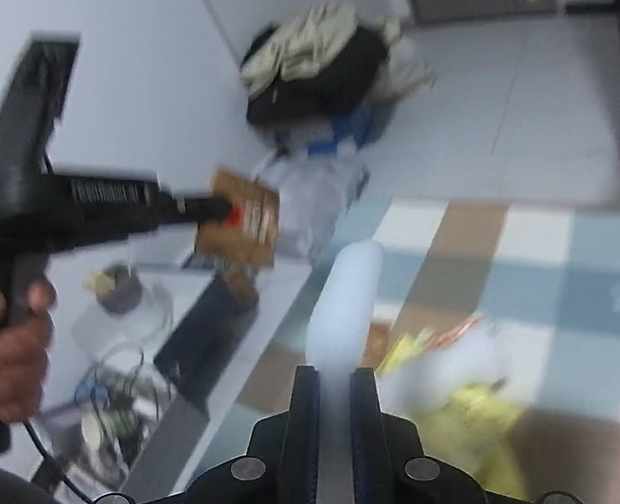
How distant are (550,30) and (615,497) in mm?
2195

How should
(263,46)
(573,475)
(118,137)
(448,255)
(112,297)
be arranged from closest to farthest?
1. (573,475)
2. (448,255)
3. (112,297)
4. (118,137)
5. (263,46)

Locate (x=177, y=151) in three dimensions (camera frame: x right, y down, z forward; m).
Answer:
(-0.381, -0.287, 1.222)

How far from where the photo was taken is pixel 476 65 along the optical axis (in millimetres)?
1674

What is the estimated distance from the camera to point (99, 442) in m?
0.729

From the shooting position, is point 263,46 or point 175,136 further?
point 263,46

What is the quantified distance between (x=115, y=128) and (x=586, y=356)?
112.4cm

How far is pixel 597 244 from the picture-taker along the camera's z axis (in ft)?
1.029

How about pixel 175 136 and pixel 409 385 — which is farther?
pixel 175 136

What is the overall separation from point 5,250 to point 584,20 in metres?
2.461

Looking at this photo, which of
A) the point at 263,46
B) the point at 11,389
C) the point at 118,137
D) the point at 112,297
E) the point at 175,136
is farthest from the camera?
the point at 263,46

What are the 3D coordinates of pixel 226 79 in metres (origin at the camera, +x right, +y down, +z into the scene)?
(-0.273, -0.555, 1.340)

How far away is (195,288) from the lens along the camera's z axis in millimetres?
974

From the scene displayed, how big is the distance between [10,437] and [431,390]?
0.763ft

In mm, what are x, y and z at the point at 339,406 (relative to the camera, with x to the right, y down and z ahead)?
(8, 41, 114)

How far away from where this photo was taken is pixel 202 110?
127.5 centimetres

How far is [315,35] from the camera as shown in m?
1.194

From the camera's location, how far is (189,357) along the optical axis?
843mm

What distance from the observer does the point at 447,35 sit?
2.070m

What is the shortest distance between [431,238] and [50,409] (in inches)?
36.16

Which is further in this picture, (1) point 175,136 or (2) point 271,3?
(2) point 271,3

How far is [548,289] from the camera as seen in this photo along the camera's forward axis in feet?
1.013

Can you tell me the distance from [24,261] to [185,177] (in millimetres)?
1112
